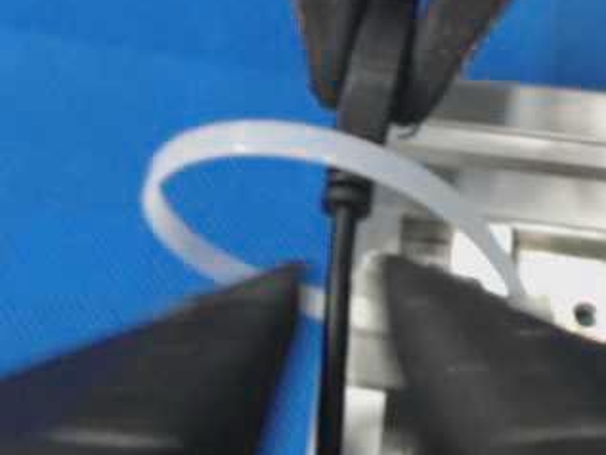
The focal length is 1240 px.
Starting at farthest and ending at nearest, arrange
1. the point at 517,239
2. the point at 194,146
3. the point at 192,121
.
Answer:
the point at 192,121
the point at 517,239
the point at 194,146

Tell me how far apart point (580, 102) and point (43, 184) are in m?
0.105

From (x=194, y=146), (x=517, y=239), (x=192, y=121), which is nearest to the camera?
(x=194, y=146)

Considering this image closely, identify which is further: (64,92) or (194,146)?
(64,92)

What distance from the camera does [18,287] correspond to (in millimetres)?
235

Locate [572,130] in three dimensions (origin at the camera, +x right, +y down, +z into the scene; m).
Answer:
(0.046, -0.017, 0.211)

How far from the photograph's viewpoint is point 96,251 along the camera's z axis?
0.782ft

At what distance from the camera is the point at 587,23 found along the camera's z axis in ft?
0.854

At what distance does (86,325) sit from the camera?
23.1 centimetres

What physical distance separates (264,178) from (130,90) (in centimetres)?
3.5

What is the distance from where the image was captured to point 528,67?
0.255 metres

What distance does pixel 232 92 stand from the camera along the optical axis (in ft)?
0.837

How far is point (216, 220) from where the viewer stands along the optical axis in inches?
9.47

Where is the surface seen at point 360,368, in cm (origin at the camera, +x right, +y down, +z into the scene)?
(0.9, 2.2, 19.0)

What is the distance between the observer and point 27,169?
24.8 cm

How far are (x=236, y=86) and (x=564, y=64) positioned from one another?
0.068 meters

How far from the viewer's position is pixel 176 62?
260 mm

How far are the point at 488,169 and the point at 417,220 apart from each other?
16mm

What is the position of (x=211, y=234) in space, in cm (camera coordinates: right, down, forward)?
(-1.8, 0.1, 23.9)

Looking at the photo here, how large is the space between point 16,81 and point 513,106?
0.348 feet

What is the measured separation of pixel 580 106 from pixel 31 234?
10.6 cm

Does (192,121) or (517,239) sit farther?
(192,121)
